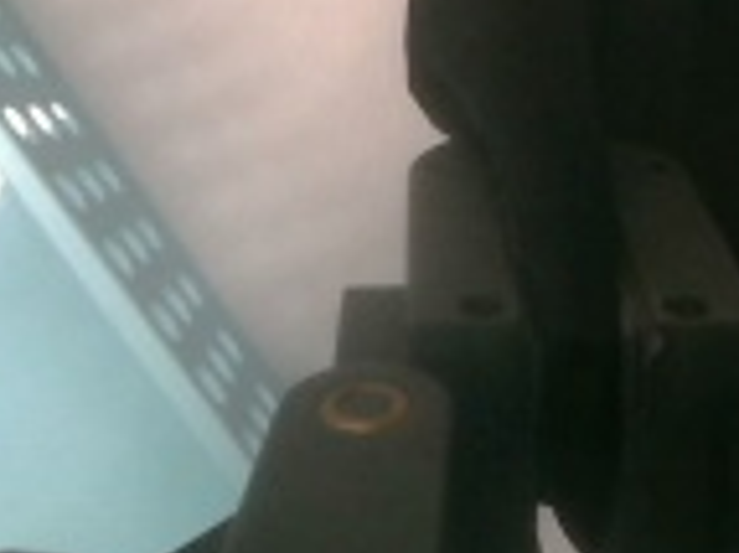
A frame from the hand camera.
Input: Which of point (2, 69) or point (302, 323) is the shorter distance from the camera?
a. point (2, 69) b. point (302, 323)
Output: a. point (2, 69)
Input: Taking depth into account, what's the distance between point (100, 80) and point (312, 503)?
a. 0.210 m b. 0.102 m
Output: a. 0.210 m
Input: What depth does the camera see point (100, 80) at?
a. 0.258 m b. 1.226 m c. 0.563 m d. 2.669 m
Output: a. 0.258 m
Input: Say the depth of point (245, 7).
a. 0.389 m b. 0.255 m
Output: b. 0.255 m
